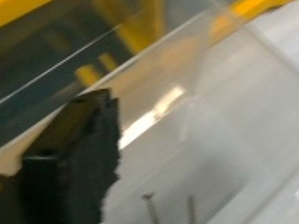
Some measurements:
Estimate depth: the drawer at x=228, y=122. Give it in millimeters. Roughly is fine. -> 228 mm
If you measured from the camera, would pixel x=96, y=62 or pixel x=175, y=18 be closer? -> pixel x=175, y=18
what depth is pixel x=113, y=209 at
Give it in millimeters. Roughly is fine. -> 207 mm
Please compare pixel x=117, y=88 and pixel x=274, y=141 and say which is nearer to the camera. -> pixel x=117, y=88
